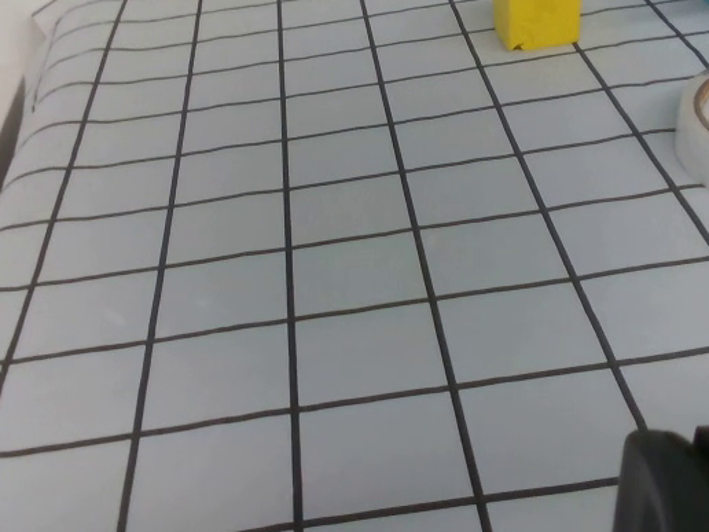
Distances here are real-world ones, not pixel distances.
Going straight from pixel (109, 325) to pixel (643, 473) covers 0.251 m.
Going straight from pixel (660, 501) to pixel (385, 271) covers 0.235 m.
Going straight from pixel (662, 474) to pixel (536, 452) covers 0.158 m.
